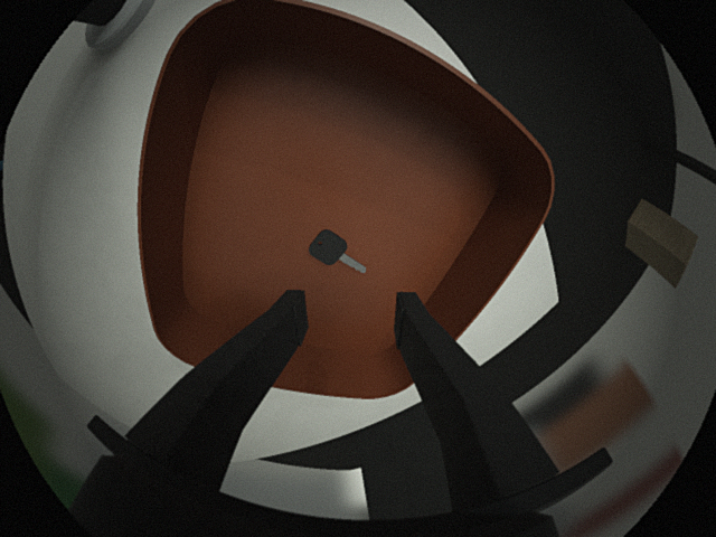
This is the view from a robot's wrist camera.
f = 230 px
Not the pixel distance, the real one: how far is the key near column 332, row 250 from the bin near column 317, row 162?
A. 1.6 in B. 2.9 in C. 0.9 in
B
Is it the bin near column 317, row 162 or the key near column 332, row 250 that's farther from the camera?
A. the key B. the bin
A
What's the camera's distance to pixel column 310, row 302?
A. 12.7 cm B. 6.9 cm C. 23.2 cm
C
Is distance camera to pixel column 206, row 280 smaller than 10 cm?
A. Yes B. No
B
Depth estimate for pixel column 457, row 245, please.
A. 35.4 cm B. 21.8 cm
B
